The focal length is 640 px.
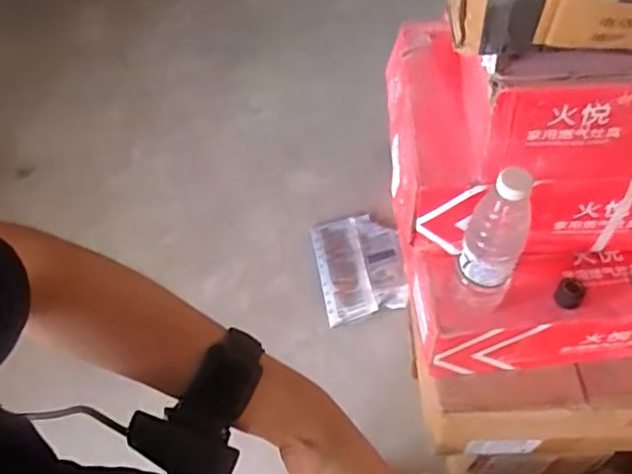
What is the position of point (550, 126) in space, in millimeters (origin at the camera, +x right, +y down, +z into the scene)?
(224, -105, 616)

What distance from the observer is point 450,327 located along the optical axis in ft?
2.46

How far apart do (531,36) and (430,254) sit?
319mm

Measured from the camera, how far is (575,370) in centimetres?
83.6

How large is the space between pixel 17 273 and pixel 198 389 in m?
0.15

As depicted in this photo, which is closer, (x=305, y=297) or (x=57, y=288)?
(x=57, y=288)

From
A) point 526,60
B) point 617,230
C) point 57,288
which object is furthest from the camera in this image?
point 617,230

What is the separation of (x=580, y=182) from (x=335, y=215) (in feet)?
3.44

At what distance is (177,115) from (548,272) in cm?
143.0

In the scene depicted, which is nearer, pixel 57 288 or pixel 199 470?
pixel 57 288

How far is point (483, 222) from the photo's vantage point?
634 millimetres

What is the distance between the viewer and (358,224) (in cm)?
167.9

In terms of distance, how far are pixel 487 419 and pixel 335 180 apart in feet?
3.49

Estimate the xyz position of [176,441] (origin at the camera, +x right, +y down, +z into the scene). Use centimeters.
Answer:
(-8.7, 12.7, 40.0)

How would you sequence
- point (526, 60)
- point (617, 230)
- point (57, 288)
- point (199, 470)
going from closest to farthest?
1. point (57, 288)
2. point (199, 470)
3. point (526, 60)
4. point (617, 230)

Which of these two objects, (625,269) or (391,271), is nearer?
(625,269)

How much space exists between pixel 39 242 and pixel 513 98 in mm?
426

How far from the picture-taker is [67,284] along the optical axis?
367mm

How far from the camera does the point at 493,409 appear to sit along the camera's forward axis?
2.692ft

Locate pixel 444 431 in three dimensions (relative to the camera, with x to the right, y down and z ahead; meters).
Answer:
(0.172, 0.260, 0.861)

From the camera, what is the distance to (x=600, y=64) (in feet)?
1.91

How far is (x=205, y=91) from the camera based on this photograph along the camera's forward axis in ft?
6.30

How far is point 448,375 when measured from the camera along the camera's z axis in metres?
0.85
